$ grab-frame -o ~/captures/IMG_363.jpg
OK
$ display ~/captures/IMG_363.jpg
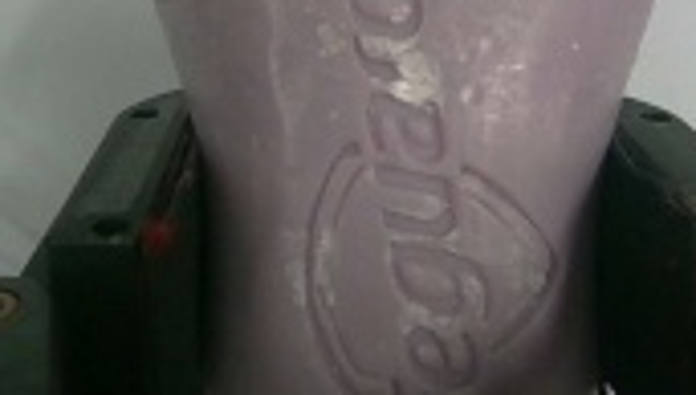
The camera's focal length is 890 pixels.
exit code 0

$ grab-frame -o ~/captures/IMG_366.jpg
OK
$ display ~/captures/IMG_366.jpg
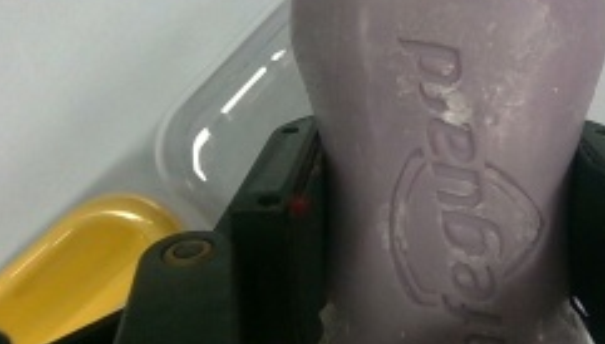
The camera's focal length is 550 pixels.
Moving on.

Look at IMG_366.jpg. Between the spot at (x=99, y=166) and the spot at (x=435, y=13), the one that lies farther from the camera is the spot at (x=99, y=166).
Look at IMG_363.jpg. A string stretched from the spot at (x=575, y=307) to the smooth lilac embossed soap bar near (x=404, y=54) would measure 0.027 meters.
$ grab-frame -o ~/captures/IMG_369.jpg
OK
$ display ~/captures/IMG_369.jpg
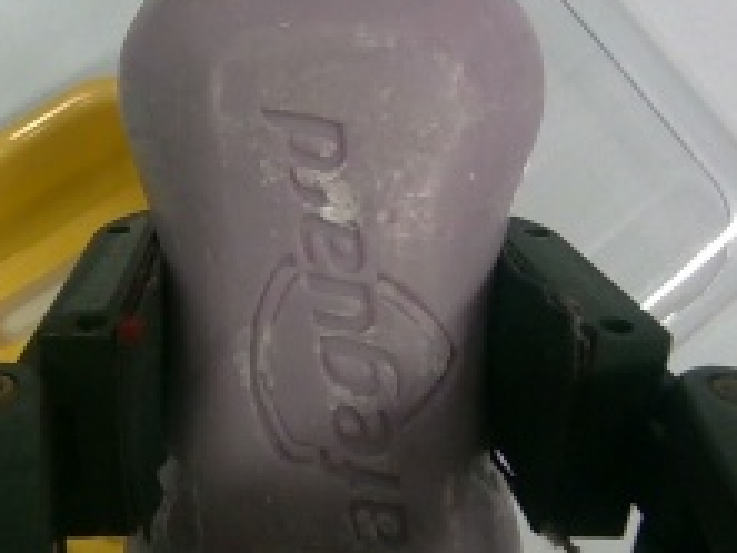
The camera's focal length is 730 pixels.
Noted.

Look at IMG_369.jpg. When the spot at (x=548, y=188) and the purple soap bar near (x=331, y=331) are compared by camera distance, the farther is the spot at (x=548, y=188).
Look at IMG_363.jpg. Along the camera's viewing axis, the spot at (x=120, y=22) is 0.153 meters out.
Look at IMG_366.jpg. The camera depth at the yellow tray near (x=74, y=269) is 0.183 meters.
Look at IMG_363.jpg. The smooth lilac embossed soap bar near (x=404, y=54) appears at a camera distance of 0.070 meters.
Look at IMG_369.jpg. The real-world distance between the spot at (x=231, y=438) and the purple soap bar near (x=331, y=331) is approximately 0.015 meters.
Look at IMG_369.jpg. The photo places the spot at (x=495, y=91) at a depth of 0.075 meters.
